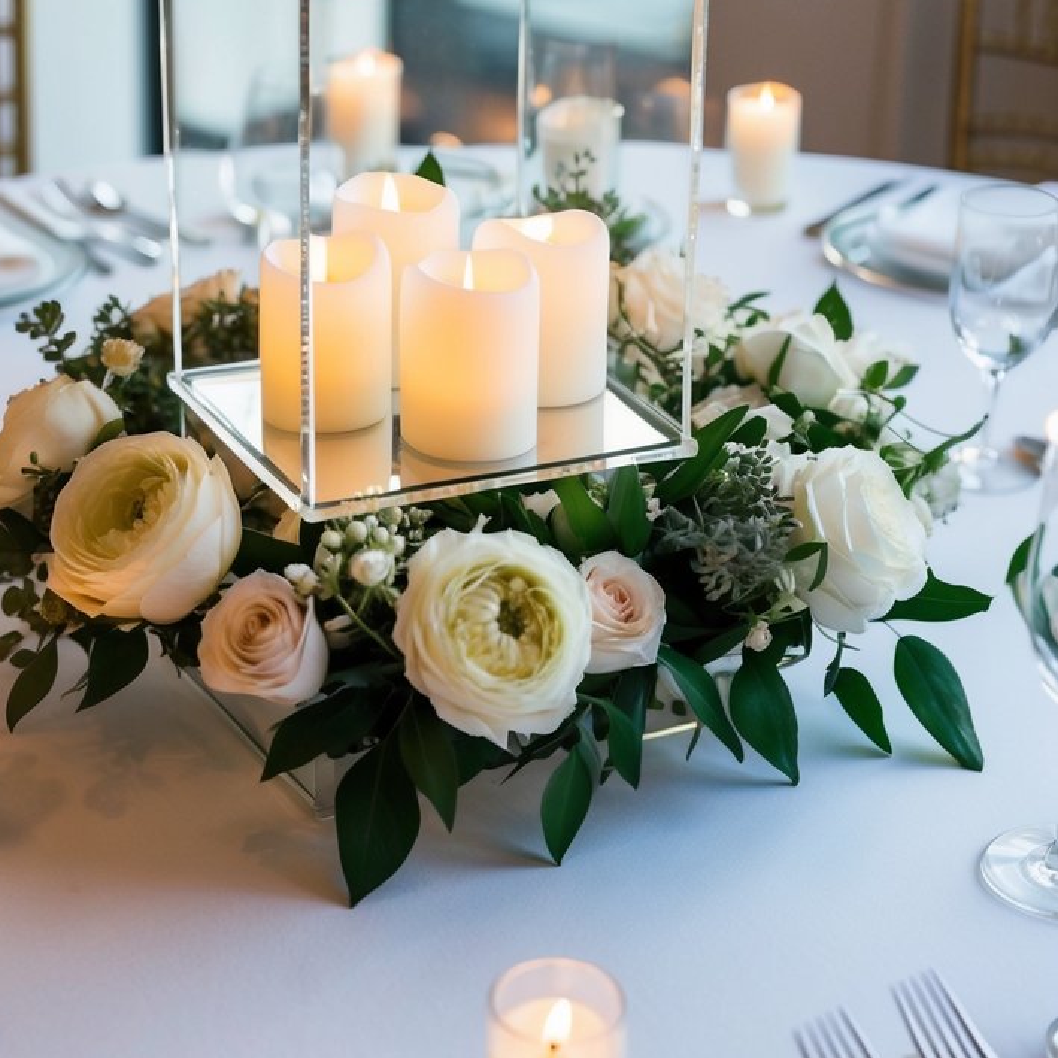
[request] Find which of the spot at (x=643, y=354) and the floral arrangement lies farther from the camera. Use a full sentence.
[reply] Of the two, the spot at (x=643, y=354) and the floral arrangement, the farther is the spot at (x=643, y=354).
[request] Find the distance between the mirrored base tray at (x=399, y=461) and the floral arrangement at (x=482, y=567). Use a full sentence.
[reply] The direct distance between the mirrored base tray at (x=399, y=461) and the floral arrangement at (x=482, y=567) works out to 9 cm.
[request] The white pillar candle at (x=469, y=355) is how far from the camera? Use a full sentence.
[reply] The distance from the camera to the white pillar candle at (x=469, y=355) is 155 cm.
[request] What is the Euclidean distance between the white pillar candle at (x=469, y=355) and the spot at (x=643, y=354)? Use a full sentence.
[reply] Going straight from the white pillar candle at (x=469, y=355) to the spot at (x=643, y=354) covers 23 cm.
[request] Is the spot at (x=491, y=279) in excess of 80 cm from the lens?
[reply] yes
